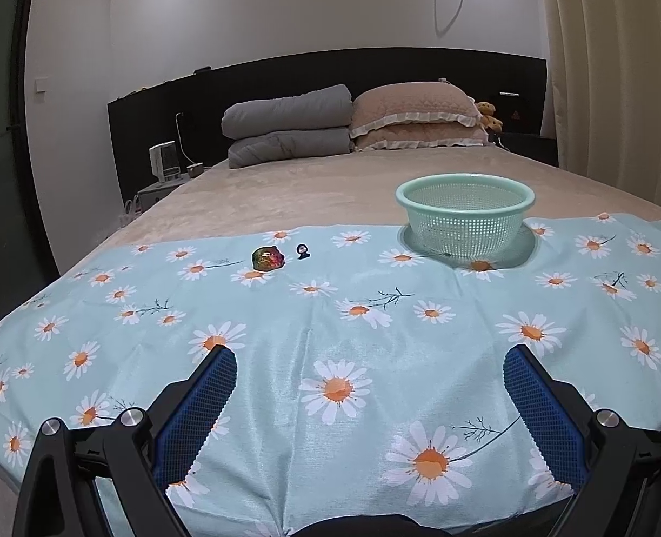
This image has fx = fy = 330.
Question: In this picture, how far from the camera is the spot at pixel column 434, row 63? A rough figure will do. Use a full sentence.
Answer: Relative to the camera, the spot at pixel column 434, row 63 sits at a depth of 166 centimeters.

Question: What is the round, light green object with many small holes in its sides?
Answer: It is a plastic basket.

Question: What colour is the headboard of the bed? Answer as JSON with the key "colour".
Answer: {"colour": "black"}

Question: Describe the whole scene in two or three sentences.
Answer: A gripper's two jaws reach over a flower-patterned cloth laid across a bed, with a basket and a couple of small items resting on it. Pillows and folded bedding are stacked against the headboard. A curtain hangs on the right side of the room.

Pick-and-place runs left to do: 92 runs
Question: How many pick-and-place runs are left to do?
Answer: 92 runs

